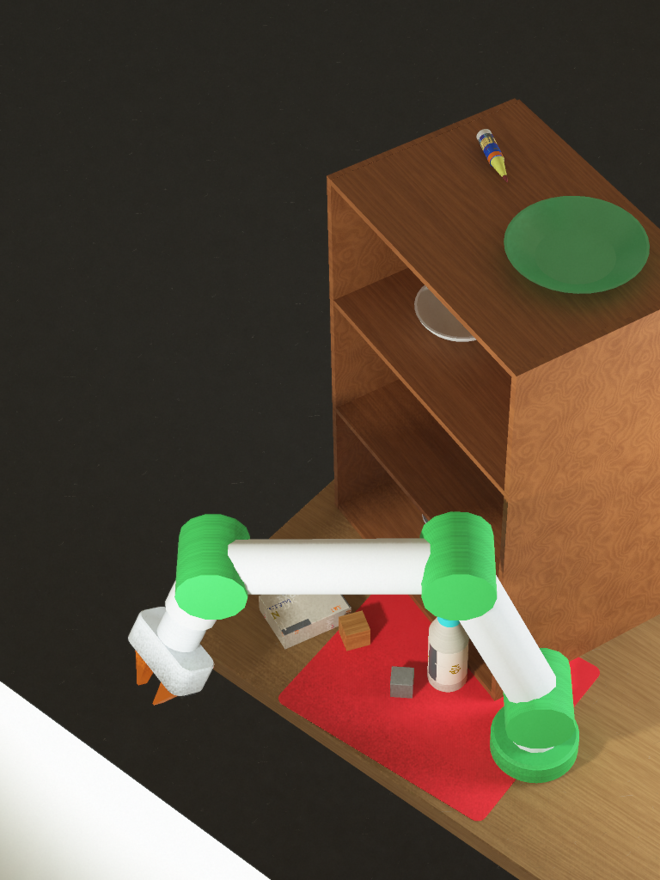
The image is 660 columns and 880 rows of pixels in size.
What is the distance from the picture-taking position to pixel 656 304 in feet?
7.457

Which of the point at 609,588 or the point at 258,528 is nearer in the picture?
the point at 609,588

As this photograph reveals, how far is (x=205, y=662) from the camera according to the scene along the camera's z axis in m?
2.445

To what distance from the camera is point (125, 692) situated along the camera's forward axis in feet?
11.415

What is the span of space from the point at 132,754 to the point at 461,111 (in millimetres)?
1723

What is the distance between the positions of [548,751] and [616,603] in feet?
0.718

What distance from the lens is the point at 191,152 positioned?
14.457 feet

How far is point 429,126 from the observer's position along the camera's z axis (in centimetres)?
444.9

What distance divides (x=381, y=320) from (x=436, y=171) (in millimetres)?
206

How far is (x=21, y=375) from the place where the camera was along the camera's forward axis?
3975 mm

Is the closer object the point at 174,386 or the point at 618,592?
the point at 618,592

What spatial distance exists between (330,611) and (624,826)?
0.461 meters

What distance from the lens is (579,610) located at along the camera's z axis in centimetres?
259.8

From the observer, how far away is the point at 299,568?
7.681ft

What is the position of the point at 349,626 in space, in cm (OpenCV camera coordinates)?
(2.4, 23.5, 267.3)

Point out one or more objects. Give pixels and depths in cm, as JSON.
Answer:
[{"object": "cube", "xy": [354, 630], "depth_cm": 266.9}, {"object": "plate", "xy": [577, 244], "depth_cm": 233.4}]

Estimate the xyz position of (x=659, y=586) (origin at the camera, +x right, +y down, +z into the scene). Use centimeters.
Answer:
(41.5, 18.5, 266.9)
